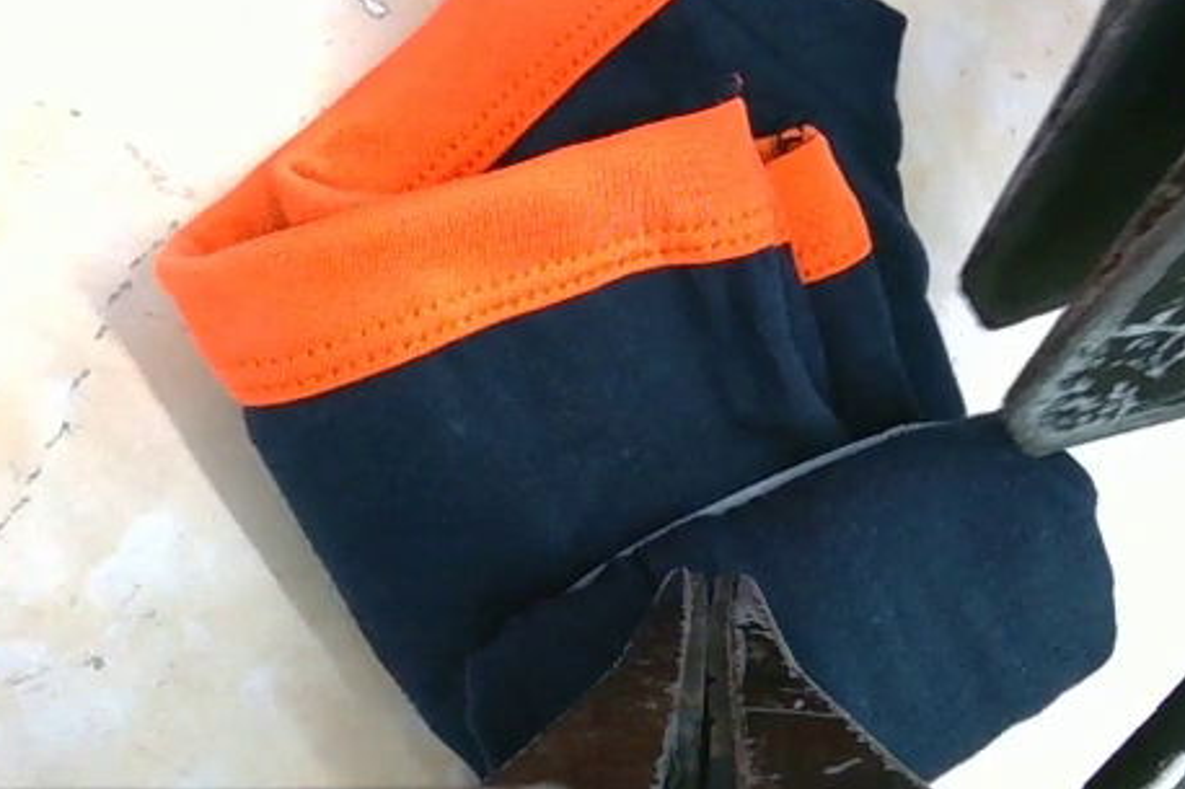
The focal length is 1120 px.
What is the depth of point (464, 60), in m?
0.148
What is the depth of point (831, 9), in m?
0.165
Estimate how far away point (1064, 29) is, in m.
0.219
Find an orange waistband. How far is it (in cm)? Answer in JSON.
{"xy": [366, 252], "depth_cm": 12.9}
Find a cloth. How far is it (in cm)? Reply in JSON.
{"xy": [549, 293], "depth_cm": 13.9}
